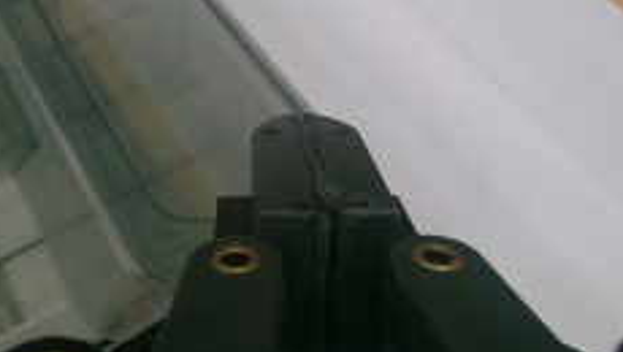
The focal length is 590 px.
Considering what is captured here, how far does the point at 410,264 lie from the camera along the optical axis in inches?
2.90

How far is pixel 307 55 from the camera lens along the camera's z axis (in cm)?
28.5

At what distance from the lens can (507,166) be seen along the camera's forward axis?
0.263 metres

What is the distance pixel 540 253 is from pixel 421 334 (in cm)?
19.5

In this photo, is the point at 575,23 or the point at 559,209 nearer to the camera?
the point at 559,209

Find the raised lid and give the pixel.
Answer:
(82, 47)

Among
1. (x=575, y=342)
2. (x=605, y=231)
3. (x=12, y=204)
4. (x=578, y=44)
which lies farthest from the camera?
(x=578, y=44)

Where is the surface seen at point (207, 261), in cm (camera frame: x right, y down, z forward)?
(-1.3, 1.0, 7.2)

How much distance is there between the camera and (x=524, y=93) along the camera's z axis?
0.925 feet

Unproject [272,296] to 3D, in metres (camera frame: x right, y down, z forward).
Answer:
(-0.005, 0.013, 0.066)

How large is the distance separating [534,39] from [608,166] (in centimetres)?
7.2

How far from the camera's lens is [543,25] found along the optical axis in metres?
0.302

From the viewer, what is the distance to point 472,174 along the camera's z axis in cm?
26.0

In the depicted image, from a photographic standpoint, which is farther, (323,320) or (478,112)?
(478,112)

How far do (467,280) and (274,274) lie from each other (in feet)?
0.072

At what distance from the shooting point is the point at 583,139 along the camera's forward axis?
272 millimetres

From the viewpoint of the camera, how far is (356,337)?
0.084 m

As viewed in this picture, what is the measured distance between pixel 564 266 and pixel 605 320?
0.074 feet
